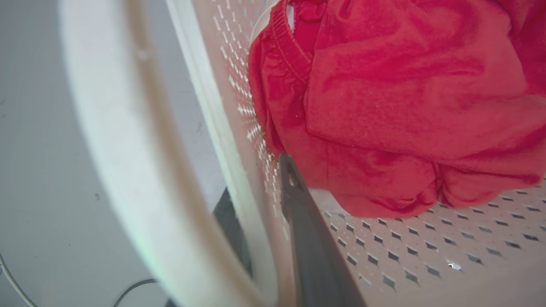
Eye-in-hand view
Operator: what depth is the point at (375, 212) at
In mm, please. Tell me briefly.
Robot: Somewhere near 202 millimeters.
Operator: Estimate the true distance between the point at (323, 175) and the point at (269, 115). In mm, please. Tell me briefly.
Robot: Approximately 79 millimeters.
Operator: How far away does the point at (337, 202) sit from the point where this was shot (mm)? Tell me briefly.
Robot: Estimated at 212 millimeters.
Operator: How far does the camera sit from the point at (269, 115) (mm)? Answer in a sentence.
Robot: I'd estimate 212 millimeters.
Operator: What's the camera's distance to the point at (323, 175) (mm)? Tell me briefly.
Robot: Roughly 198 millimeters.
